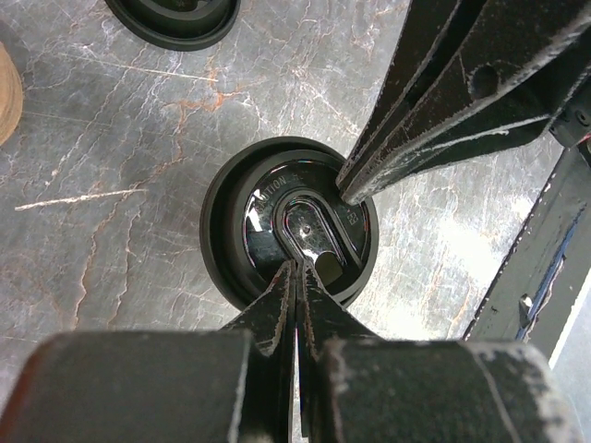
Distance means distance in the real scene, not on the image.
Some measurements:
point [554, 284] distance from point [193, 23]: 0.425 metres.
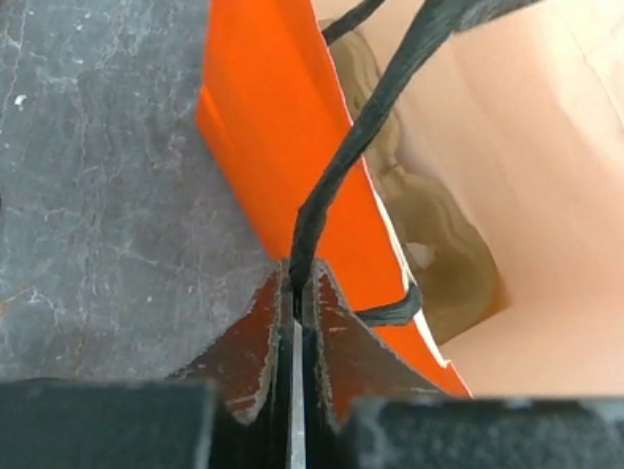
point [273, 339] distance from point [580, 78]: 0.188 metres.
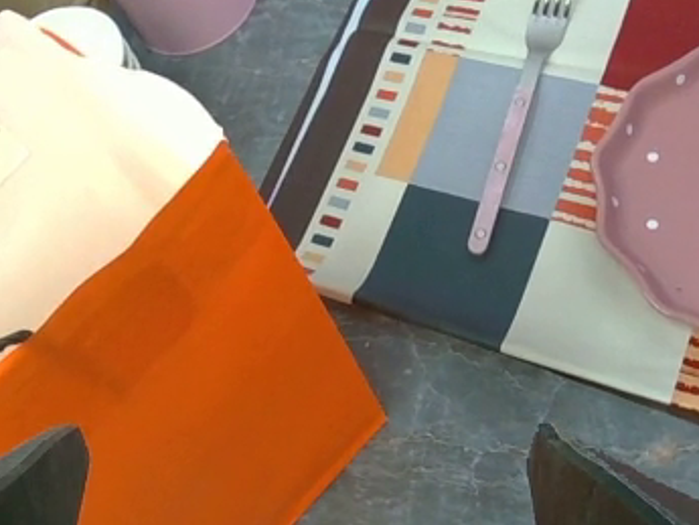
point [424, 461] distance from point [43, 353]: 0.273 metres.
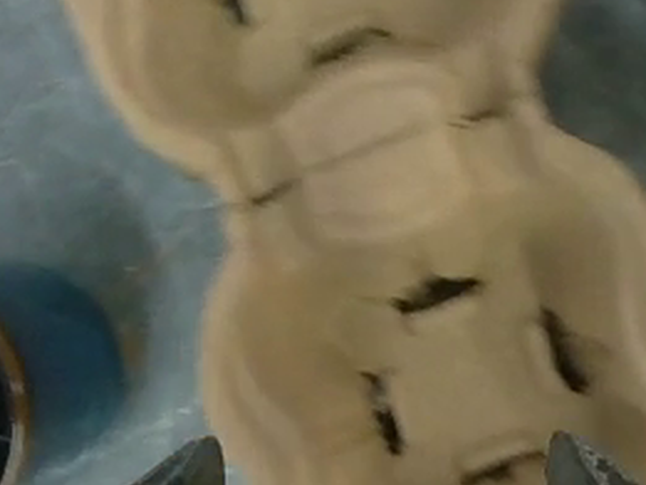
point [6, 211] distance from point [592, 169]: 0.173 metres.
